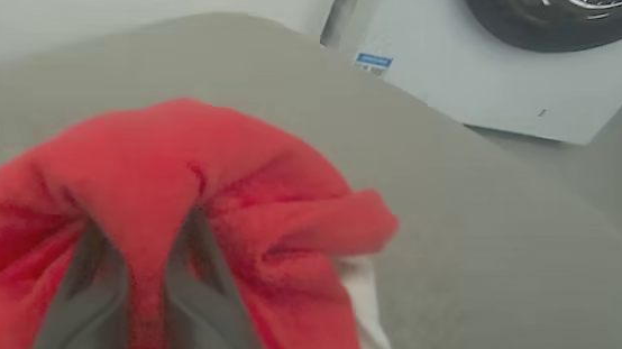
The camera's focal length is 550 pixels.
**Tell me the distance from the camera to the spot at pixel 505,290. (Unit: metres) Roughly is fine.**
The spot at pixel 505,290 sits about 0.39 metres away.

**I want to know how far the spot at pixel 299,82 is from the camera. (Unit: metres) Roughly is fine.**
Approximately 0.51 metres.

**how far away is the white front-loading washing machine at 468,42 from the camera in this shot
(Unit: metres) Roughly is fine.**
Estimated at 1.11 metres.

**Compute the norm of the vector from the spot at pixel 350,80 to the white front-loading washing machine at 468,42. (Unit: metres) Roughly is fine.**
Somewhere around 0.63 metres.

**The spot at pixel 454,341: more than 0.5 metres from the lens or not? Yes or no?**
No.

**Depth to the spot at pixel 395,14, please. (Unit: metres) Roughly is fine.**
Roughly 1.10 metres.

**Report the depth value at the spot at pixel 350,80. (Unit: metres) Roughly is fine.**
It's roughly 0.56 metres from the lens.

